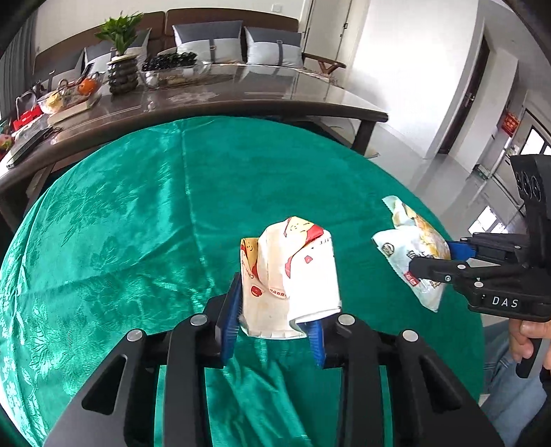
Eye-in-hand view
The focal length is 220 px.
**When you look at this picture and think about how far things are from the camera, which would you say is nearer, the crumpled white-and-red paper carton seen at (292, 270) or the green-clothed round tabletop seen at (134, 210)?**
It looks like the crumpled white-and-red paper carton is nearer.

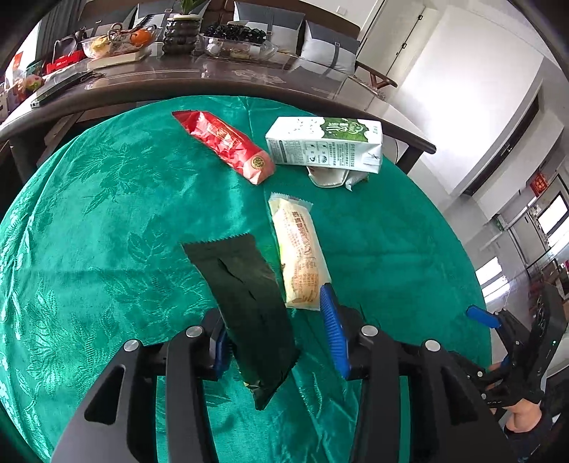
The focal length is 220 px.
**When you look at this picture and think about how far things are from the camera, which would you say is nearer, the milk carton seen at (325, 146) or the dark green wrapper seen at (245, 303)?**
It looks like the dark green wrapper is nearer.

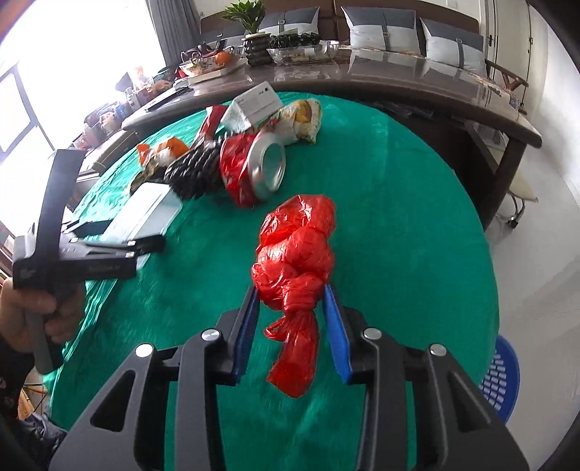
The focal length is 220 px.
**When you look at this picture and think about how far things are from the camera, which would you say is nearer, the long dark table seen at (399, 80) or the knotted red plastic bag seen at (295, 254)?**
It looks like the knotted red plastic bag is nearer.

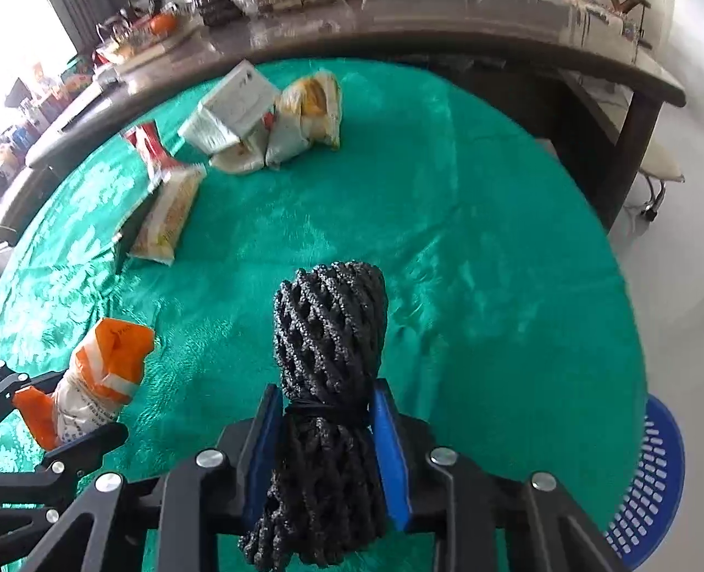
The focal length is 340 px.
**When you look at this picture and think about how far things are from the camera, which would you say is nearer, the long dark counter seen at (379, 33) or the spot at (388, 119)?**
It looks like the spot at (388, 119) is nearer.

